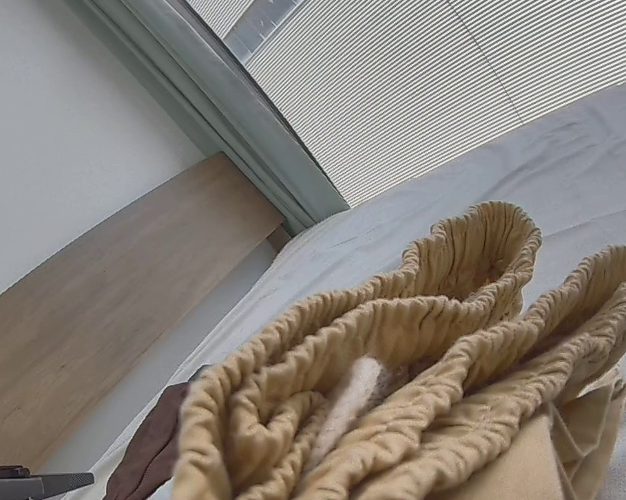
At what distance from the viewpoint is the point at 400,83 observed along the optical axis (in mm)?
1139

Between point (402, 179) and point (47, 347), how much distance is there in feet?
4.087

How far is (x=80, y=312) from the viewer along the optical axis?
83.6cm

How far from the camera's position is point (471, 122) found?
1102 mm

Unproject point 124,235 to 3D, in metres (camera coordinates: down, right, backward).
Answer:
(-0.061, -0.577, -1.023)

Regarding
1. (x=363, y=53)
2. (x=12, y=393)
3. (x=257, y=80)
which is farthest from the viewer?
(x=257, y=80)

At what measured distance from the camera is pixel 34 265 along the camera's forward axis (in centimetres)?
83.5

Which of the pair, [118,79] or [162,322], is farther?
[118,79]

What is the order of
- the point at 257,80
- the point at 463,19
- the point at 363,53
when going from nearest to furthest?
the point at 463,19 → the point at 363,53 → the point at 257,80

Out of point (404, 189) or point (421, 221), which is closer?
point (421, 221)

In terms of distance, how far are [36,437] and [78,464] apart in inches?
5.10

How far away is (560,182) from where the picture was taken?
20.26 inches

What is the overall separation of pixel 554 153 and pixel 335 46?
818 mm

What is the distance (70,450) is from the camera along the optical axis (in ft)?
2.206

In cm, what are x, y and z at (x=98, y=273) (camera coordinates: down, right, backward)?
(4.9, -61.4, -91.6)

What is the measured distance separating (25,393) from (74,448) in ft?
0.625

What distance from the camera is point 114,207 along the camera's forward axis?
108.5cm

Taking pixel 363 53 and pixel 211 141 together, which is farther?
pixel 211 141

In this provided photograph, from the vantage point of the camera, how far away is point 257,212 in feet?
4.639

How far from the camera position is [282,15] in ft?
3.884

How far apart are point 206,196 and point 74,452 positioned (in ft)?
3.121

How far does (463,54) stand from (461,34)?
0.060 metres

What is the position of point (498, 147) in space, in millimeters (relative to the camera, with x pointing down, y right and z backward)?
(-273, 474, -879)
